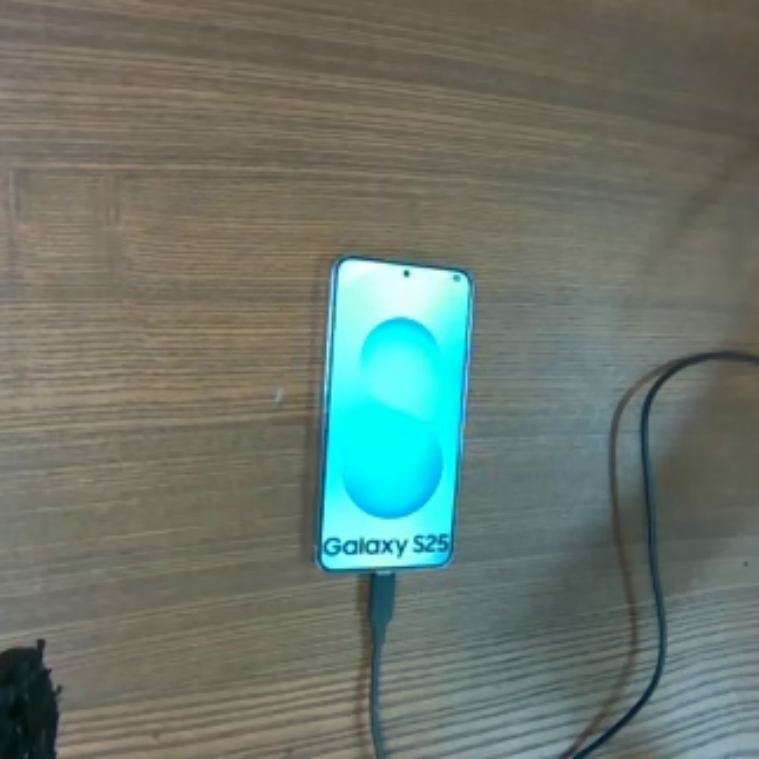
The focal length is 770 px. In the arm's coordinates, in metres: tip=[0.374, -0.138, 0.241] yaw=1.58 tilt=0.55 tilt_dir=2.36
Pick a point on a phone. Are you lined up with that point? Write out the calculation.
Phone: pixel (400, 304)
Where the gripper would land: (183, 458)
Error right in the image ~ 0.097 m
Error up in the image ~ 0.070 m
Image right, in the arm's axes = (cos(yaw), sin(yaw)) = (cos(1.58), sin(1.58)) = (-0.009, 1.000)
Image up, in the arm's axes = (-sin(yaw), cos(yaw)) = (-1.000, -0.009)
Move = error right * image right + error up * image up = 0.097 * (-0.009, 1.000) + 0.070 * (-1.000, -0.009) = (-0.071, 0.096) m
Target = tip + move = (0.374, -0.138) + (-0.071, 0.096) = (0.303, -0.042) m
Length of the move = sqrt((-0.071)**2 + 0.096**2) = 0.119 m
Lined up (within 0.02 m)? 0.119 >= 0.02, so no
